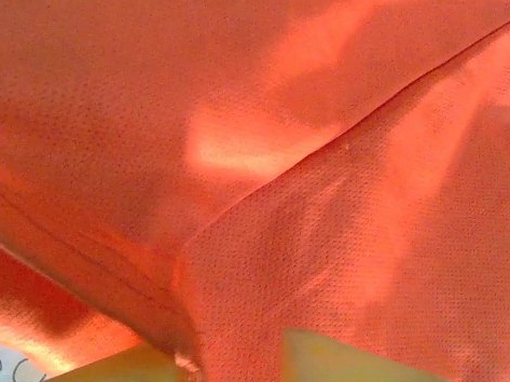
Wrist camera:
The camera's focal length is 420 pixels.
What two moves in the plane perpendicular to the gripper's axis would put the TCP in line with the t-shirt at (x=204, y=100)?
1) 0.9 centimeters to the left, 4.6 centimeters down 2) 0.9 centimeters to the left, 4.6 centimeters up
2)

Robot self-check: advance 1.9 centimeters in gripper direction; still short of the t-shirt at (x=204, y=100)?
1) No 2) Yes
2)

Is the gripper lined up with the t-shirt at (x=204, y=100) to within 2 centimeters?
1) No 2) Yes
1)

